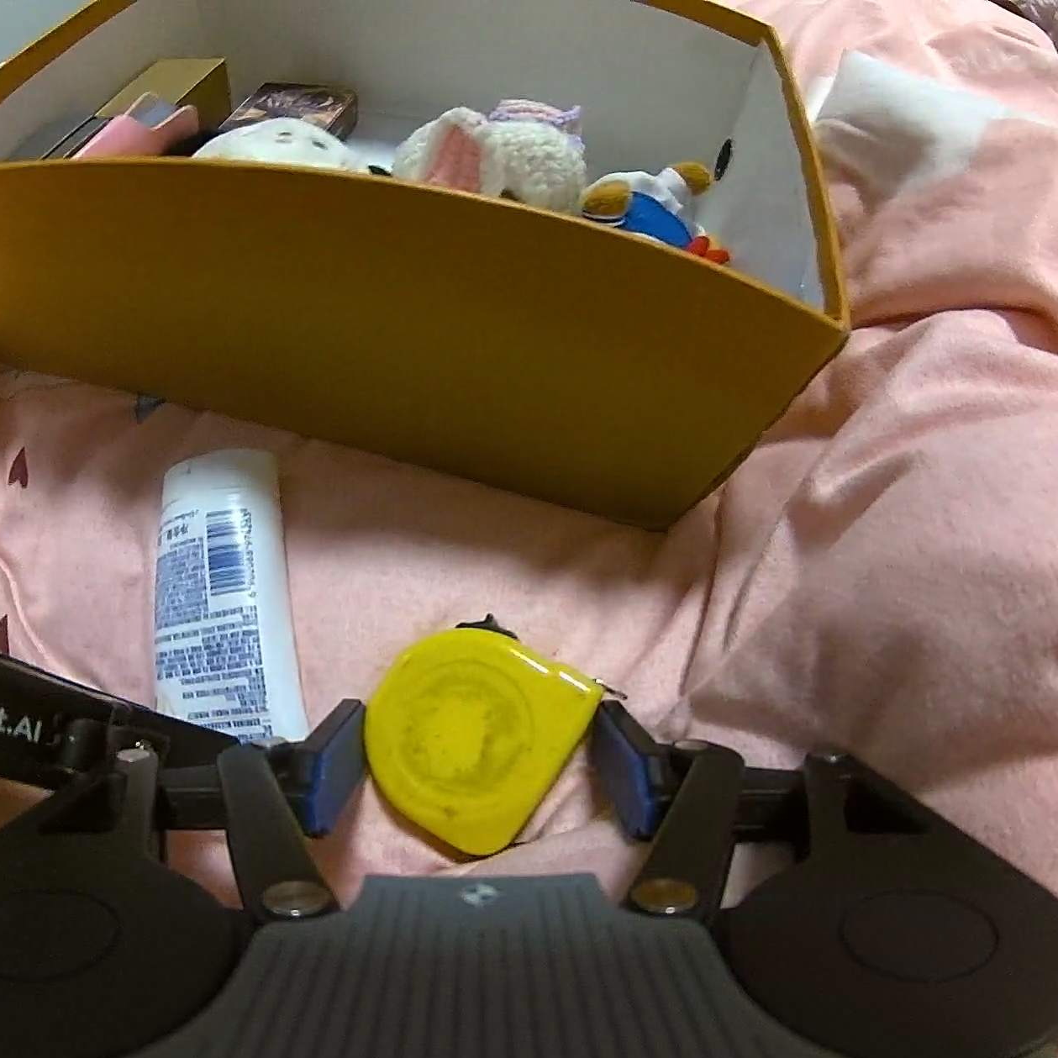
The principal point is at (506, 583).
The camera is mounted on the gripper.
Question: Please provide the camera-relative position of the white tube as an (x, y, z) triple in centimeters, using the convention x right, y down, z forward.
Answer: (-7.3, 2.2, 16.5)

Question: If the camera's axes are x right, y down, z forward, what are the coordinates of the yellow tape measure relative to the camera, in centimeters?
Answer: (-0.3, 3.5, 13.4)

